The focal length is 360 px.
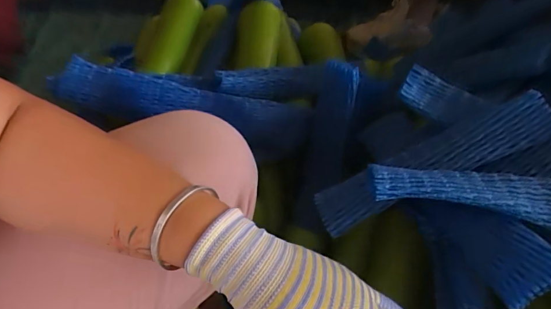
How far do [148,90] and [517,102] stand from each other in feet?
1.33

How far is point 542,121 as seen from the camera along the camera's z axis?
0.35 metres

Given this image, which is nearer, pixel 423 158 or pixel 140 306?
pixel 140 306

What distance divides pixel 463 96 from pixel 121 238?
1.217ft

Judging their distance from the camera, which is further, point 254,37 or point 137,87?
point 254,37

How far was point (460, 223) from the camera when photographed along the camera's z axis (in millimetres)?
329

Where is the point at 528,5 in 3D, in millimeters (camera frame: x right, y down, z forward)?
(341, -201, 505)

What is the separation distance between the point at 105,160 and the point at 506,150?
1.166 feet

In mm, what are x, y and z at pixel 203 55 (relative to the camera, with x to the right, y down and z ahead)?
(-132, -181, 671)

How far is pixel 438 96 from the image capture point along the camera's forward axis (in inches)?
16.01

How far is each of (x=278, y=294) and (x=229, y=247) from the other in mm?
40

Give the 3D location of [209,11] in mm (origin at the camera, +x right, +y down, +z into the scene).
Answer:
(-112, -241, 622)

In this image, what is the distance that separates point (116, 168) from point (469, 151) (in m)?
0.32

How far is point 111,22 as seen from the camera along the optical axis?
44.83 inches

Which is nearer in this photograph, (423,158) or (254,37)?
(423,158)

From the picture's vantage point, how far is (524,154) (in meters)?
0.35

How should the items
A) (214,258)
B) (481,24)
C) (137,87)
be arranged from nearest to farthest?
(214,258), (137,87), (481,24)

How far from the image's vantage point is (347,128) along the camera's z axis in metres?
0.47

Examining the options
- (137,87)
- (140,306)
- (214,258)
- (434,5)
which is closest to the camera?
(214,258)

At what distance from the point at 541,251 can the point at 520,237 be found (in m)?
0.02

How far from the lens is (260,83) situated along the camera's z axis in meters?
0.51

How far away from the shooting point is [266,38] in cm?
62.5

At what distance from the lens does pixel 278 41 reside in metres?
0.63
